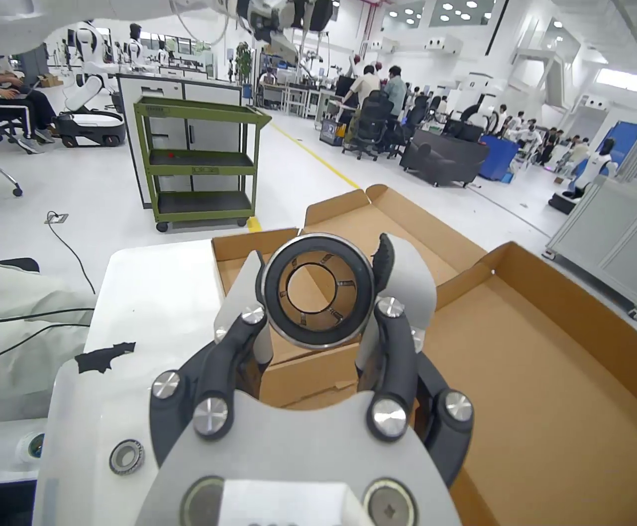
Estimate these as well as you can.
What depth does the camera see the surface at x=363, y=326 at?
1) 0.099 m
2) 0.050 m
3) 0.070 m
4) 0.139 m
1
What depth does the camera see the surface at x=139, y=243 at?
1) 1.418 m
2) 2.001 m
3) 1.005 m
1
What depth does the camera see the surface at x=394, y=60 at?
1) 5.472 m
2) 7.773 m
1
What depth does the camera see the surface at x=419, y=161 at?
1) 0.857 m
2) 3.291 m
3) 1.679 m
2
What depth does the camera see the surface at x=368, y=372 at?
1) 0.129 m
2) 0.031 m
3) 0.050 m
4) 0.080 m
4
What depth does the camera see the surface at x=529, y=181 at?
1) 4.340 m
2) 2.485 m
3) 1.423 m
1
